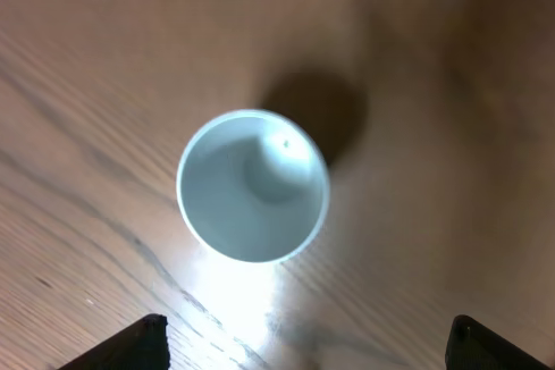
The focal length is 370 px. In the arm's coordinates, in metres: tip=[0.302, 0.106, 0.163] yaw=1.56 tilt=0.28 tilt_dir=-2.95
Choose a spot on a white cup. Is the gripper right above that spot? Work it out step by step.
White cup: at (252, 179)
Where the gripper would land: (310, 237)
Gap right in the picture ≈ -0.043 m
Gap up in the picture ≈ 0.020 m
Picture right, in the arm's axes = (cos(yaw), sin(yaw)) = (cos(1.56), sin(1.56)) = (0.011, 1.000)
Picture up, in the arm's axes = (-sin(yaw), cos(yaw)) = (-1.000, 0.011)
Move = gap right * picture right + gap up * picture up = -0.043 * (0.011, 1.000) + 0.020 * (-1.000, 0.011) = (-0.020, -0.043) m
New position = tip + move = (0.302, 0.106) + (-0.020, -0.043) = (0.282, 0.063) m
Distance to move = sqrt((-0.020)^2 + (-0.043)^2) = 0.047 m
Lined up (within 0.02 m)? 0.047 >= 0.02, so no
